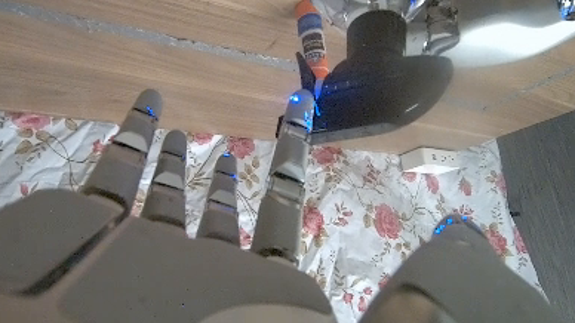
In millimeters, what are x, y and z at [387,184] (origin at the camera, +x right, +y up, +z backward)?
(253, -55, -874)

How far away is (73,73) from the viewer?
0.425 metres

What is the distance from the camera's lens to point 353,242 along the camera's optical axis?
2.388 feet

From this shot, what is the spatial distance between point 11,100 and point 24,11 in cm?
21.1

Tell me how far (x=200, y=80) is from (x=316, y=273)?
410 mm

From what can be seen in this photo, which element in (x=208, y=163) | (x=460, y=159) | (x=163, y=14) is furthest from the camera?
(x=460, y=159)

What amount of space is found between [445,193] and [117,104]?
0.881 m

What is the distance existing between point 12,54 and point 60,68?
0.166 feet

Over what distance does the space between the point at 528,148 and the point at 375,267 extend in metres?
1.612

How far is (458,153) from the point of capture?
966 millimetres

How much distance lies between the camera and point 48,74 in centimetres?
42.1

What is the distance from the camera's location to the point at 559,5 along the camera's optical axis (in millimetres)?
196

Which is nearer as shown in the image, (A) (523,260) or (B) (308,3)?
(B) (308,3)

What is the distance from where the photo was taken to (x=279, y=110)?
598 mm

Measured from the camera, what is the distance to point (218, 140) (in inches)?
26.62

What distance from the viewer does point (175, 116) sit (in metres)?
0.574

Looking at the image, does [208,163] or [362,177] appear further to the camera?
[362,177]

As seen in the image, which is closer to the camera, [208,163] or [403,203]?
[208,163]

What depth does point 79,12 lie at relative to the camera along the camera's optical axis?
1.086ft

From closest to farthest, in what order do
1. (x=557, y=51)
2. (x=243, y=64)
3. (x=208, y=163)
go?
(x=243, y=64), (x=557, y=51), (x=208, y=163)

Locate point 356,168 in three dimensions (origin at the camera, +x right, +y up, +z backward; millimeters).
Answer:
(166, -16, -833)

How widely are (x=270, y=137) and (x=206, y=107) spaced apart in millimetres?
187

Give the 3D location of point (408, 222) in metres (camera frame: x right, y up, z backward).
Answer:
(0.292, -0.140, -0.839)
